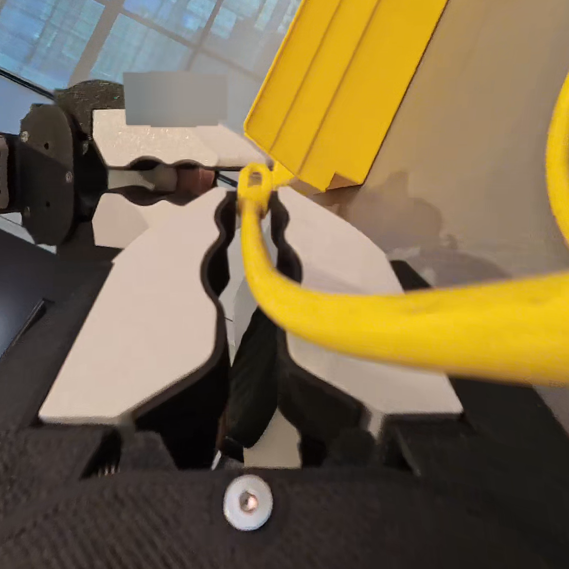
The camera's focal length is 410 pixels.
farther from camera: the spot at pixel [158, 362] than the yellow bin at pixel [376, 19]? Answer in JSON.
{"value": false}

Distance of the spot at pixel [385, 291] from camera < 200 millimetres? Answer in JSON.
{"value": true}

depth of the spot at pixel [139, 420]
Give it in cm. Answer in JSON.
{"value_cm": 7}

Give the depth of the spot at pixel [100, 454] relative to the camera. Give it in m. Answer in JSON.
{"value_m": 0.06}

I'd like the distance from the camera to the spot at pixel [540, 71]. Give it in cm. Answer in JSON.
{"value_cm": 16}

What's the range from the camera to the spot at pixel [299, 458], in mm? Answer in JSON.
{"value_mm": 241}

